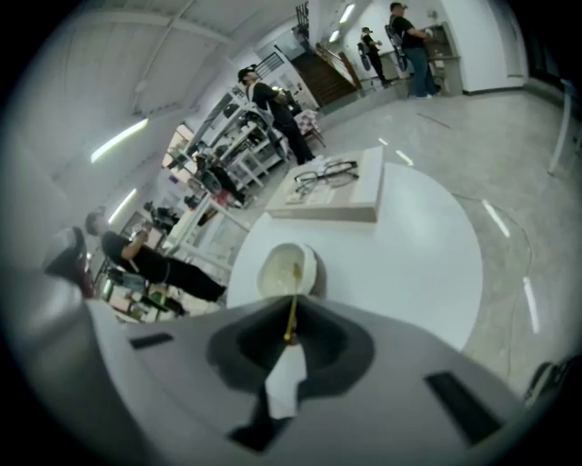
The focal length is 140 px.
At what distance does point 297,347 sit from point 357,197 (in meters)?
0.23

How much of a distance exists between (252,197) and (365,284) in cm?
283.0

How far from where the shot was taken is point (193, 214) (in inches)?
41.55

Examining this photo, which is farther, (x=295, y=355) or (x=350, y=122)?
(x=350, y=122)

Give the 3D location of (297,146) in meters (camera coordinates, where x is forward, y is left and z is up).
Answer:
(1.746, -0.042, 1.169)

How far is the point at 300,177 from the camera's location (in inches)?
12.47

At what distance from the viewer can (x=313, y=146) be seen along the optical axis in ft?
8.01

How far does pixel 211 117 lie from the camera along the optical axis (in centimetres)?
217.0

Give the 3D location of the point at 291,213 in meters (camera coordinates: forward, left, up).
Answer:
(0.299, 0.007, 0.035)

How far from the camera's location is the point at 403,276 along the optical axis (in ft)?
0.43

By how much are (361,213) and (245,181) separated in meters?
3.58

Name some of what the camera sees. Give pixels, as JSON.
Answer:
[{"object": "cup", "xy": [287, 268]}, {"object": "thin gold spoon", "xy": [293, 309]}]

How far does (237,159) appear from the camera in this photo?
2.27 meters

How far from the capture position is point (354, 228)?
21.0 centimetres

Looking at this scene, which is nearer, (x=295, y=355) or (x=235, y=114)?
(x=295, y=355)

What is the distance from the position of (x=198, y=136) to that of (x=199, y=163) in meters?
1.41

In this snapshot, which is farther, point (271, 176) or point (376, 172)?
point (271, 176)

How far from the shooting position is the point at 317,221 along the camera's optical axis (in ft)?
0.87
